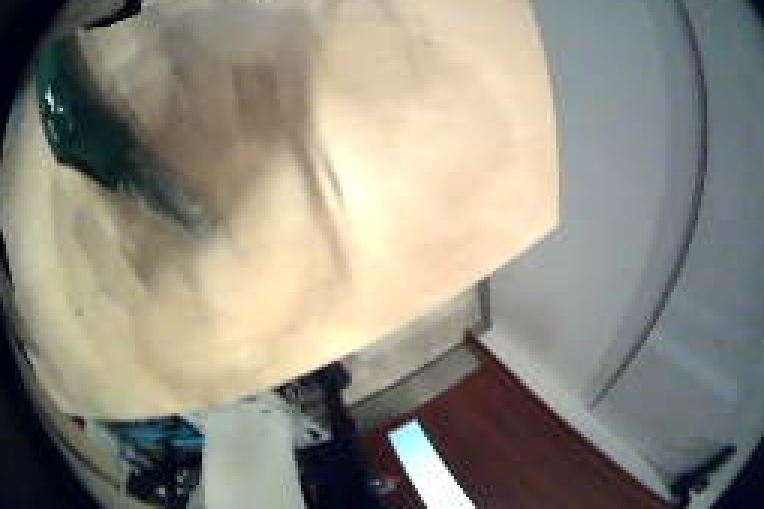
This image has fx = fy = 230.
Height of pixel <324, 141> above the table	0 mm
